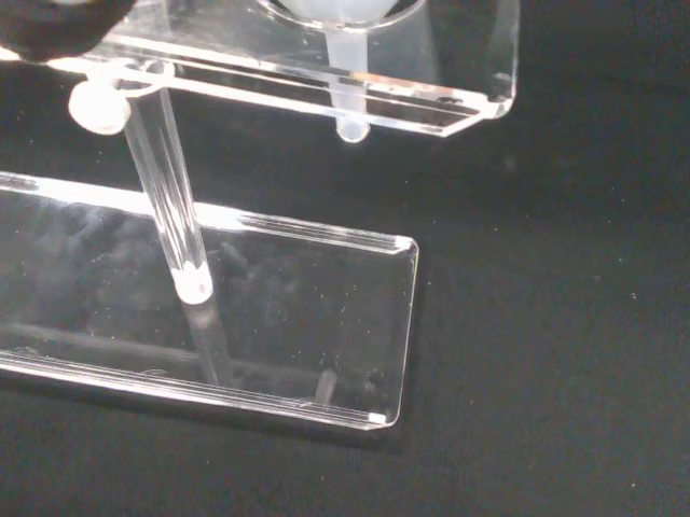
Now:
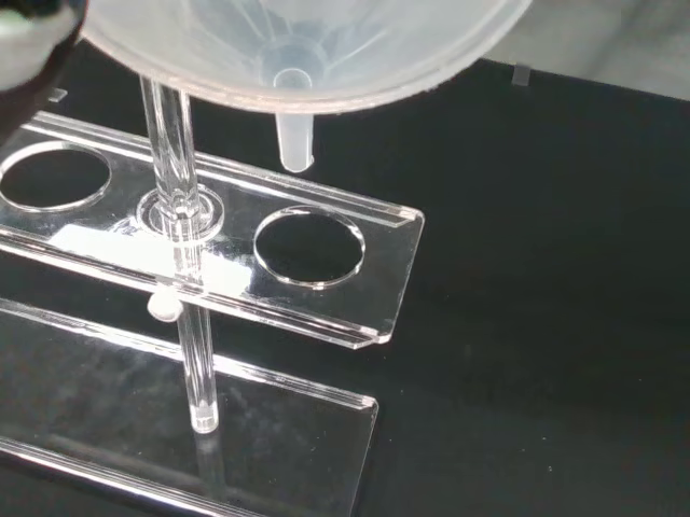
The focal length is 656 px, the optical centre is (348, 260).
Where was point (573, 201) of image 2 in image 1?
out of view
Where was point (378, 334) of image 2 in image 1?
[490, 100]
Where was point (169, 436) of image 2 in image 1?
[150, 311]
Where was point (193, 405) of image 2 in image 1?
[176, 269]
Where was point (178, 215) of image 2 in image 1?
out of view
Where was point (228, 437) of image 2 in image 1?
[228, 306]
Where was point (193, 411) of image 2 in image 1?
[177, 278]
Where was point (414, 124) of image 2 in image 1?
out of view
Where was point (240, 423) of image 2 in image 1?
[243, 287]
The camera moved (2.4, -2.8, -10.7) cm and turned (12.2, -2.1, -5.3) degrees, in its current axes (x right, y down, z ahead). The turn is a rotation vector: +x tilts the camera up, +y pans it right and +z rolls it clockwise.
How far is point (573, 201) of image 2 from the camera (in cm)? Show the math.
In image 1: out of view, so can't triangulate
Estimated depth ≈ 59.5 cm
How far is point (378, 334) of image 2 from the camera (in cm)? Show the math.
In image 1: (490, 100)
Lens distortion: small
Corrected for the turn = (490, 100) rotated by (-12.2, 2.1, 5.3) degrees = (519, 256)
Disparity in x = 519 − 378 = 141 px
Pixels from centre = 519 − 348 = 171 px
Depth = (focal length × move right − pixels from centre × move ahead) / disparity = (656 × 2.4 − 171 × (-10.7)) / 141 = (1574.4 − (-1829.7)) / 141 = 3404.1 / 141 = 24.1 cm
